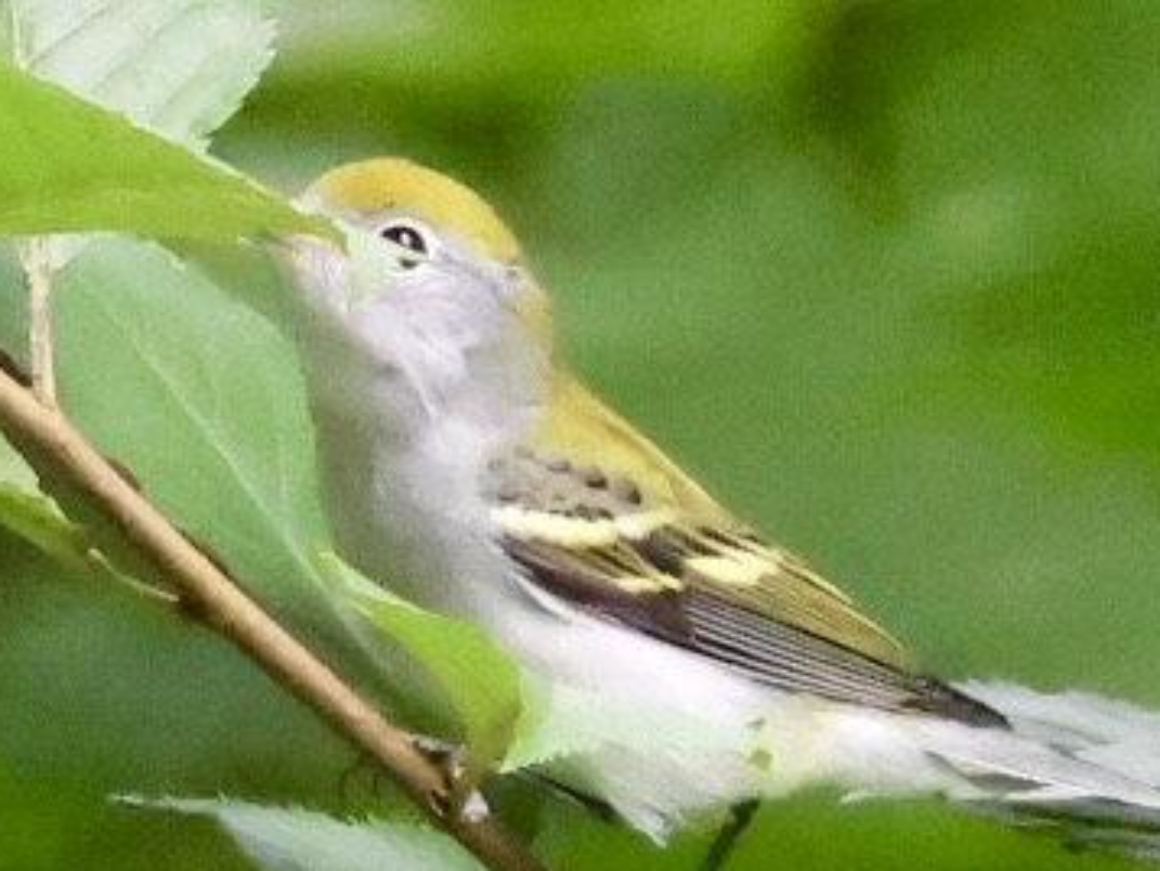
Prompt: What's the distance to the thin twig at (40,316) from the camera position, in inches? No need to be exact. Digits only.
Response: 16

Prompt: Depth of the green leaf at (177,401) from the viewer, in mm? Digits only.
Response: 435

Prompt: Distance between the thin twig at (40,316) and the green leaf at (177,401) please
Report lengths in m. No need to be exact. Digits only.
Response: 0.03

